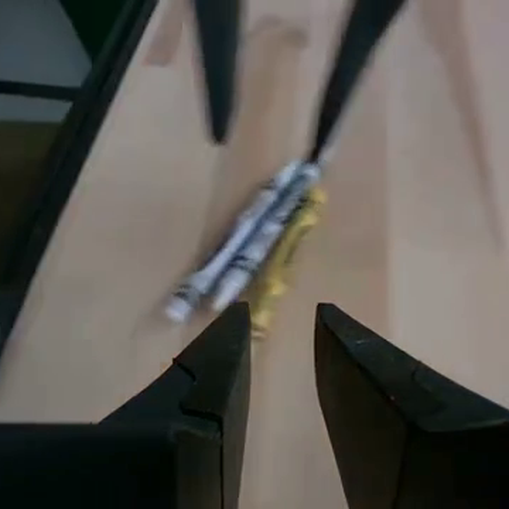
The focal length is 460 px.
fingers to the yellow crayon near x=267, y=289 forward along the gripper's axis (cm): 6.4
